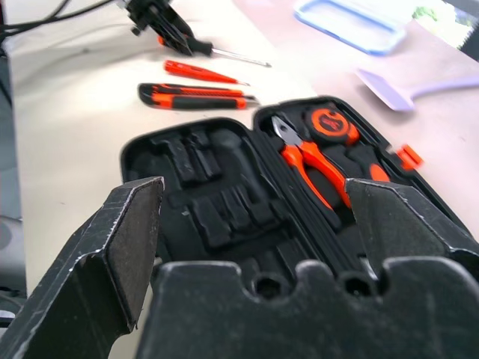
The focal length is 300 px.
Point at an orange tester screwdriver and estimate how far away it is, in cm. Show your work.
Position in the image: (178, 69)
Edge pixels: (164, 66), (248, 83)
Span in the image = √((248 - 164)² + (83 - 66)²) = 86 px
Actual span ≈ 11.7 cm
Distance from the camera = focal length × actual span / span in the image = 300 × 11.7 / 86 = 40.8 cm
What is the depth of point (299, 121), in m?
0.35
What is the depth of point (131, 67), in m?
0.41
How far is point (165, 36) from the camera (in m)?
0.43
